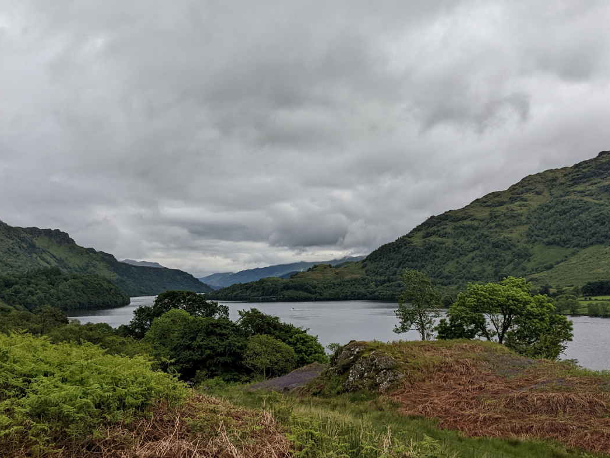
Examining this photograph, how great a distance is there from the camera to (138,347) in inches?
1952

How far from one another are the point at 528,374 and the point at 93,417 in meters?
17.4

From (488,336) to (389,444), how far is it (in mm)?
41311

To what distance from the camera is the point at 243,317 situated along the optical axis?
66082 millimetres

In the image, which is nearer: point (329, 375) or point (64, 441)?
point (64, 441)

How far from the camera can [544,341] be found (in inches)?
1592

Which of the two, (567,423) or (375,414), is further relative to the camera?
(375,414)

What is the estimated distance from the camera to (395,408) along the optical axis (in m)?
16.4

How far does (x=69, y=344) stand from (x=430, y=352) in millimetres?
16976

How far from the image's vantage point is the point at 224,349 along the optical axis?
2069 inches

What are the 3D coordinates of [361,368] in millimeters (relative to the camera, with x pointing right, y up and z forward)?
(2942, -7273, 21271)

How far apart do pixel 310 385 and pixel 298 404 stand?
364 inches

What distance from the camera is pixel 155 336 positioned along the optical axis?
211 feet

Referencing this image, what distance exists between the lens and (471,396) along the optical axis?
16016 millimetres

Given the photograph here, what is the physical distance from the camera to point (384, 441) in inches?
312

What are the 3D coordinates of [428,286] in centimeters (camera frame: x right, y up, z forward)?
(1769, -834, 5801)

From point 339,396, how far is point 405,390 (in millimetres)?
3502

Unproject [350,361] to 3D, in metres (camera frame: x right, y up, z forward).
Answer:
(2.51, -7.31, 22.62)

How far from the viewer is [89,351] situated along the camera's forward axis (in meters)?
10.5

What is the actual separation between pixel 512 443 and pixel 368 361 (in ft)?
32.2

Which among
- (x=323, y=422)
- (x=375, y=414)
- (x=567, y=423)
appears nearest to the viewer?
(x=323, y=422)

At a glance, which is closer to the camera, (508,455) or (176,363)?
(508,455)

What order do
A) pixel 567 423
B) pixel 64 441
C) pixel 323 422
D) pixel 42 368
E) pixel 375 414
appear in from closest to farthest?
pixel 64 441 < pixel 42 368 < pixel 323 422 < pixel 567 423 < pixel 375 414
